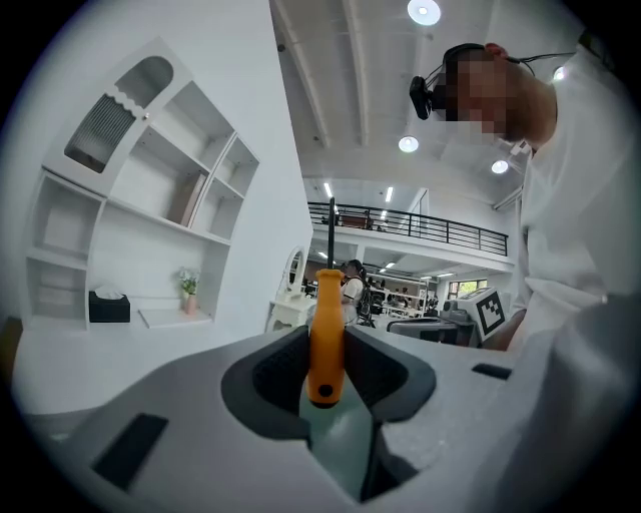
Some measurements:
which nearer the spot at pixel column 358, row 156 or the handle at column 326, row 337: handle at column 326, row 337
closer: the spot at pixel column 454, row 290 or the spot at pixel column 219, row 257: spot at pixel column 219, row 257
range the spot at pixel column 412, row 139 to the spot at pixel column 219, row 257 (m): 4.42
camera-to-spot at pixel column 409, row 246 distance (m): 3.92
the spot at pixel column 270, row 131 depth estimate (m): 1.19
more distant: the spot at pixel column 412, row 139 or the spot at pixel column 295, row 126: spot at pixel column 295, row 126
